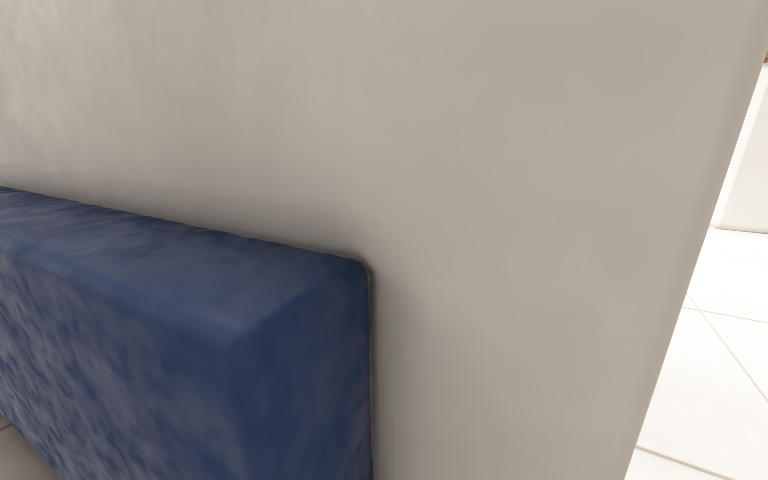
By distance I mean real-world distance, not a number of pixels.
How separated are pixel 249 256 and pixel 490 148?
180mm

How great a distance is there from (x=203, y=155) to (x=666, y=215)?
33.1cm

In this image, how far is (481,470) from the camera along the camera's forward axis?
9.57 inches

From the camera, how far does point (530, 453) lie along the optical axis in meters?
0.22

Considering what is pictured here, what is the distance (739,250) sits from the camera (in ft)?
4.50

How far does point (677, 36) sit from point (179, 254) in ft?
1.01

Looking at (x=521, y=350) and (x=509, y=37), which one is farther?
(x=521, y=350)

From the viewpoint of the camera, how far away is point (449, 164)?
0.619 ft

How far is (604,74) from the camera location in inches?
5.69

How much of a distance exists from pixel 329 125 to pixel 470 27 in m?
0.10

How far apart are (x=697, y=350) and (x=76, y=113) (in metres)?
1.22

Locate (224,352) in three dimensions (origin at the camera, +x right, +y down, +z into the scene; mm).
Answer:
(-73, 52, 148)

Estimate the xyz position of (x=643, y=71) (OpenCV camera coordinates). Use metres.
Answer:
(0.111, -0.072, 0.138)

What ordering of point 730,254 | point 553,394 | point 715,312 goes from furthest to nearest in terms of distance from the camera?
point 730,254
point 715,312
point 553,394

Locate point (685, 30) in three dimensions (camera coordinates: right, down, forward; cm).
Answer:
(12.1, -8.4, 12.9)

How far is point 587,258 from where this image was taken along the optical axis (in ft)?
0.55

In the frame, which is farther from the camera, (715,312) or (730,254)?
(730,254)

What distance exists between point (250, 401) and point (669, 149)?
223 millimetres

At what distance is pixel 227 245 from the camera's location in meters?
0.26

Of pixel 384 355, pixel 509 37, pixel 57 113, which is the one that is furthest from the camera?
pixel 57 113

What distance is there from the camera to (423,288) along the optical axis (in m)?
0.22

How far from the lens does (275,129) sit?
242 mm

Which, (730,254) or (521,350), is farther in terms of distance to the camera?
(730,254)
